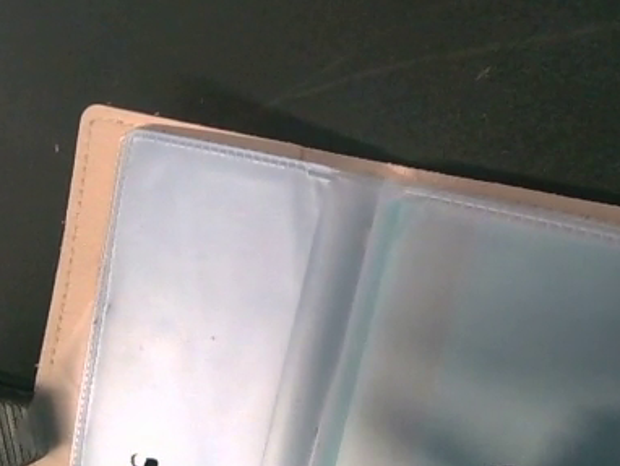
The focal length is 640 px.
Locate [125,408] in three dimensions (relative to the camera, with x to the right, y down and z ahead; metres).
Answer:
(-0.044, 0.042, 0.149)

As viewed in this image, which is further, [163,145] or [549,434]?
[163,145]

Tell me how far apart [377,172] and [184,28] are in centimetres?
8.4

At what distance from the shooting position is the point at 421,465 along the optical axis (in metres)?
0.115

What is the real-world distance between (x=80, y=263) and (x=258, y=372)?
5.4 cm

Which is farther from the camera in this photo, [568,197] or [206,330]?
[206,330]

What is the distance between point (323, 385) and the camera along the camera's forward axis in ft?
0.422

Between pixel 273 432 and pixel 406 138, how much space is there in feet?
0.223

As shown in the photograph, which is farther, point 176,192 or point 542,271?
point 176,192

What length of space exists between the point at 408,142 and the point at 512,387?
0.054 meters

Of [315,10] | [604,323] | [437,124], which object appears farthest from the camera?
[315,10]

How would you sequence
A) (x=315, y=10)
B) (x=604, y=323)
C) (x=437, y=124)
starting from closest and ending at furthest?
(x=604, y=323) → (x=437, y=124) → (x=315, y=10)

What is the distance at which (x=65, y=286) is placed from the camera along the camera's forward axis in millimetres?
157

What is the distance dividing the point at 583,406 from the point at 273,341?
6.2 centimetres

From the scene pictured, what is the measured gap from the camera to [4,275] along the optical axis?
227 mm

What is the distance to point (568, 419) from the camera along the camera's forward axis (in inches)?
3.99

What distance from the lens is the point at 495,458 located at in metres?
0.107

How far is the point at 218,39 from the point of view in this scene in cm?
17.0

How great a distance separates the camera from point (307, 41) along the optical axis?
152 millimetres

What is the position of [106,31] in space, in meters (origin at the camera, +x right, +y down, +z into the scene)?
(-0.063, -0.062, 0.201)

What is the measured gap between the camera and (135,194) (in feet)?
0.482

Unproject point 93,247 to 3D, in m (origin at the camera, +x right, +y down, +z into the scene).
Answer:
(-0.053, 0.004, 0.154)

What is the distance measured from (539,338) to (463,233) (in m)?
0.023
